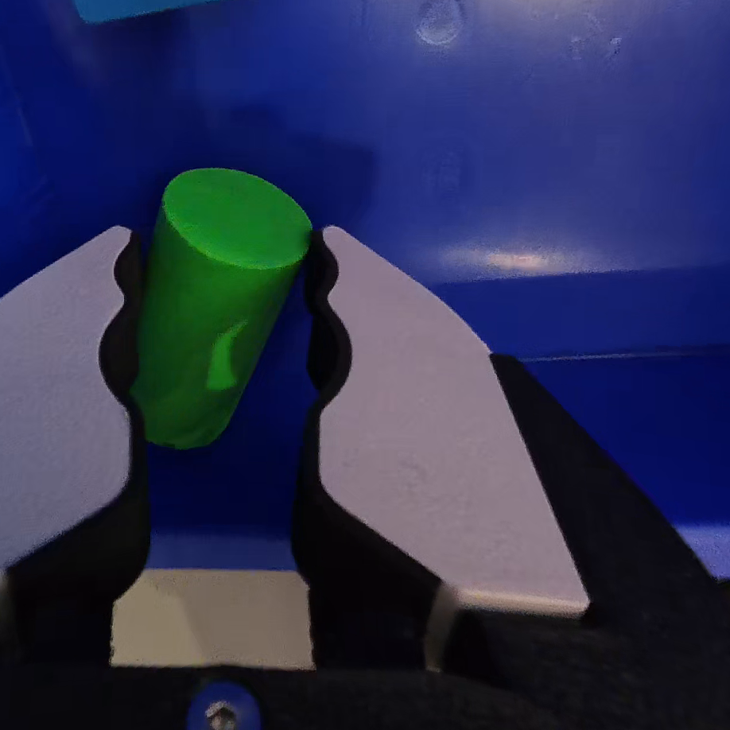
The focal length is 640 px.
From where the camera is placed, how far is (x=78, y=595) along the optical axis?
0.069 metres

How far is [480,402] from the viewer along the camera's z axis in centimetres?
9.2

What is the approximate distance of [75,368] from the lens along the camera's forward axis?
0.083 metres

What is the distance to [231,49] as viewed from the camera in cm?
12.2

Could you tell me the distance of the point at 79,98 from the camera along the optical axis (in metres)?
0.125

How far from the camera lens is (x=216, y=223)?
0.116 m

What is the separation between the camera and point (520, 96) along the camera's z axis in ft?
0.437

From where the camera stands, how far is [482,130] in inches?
5.39

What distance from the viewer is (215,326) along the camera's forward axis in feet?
0.401
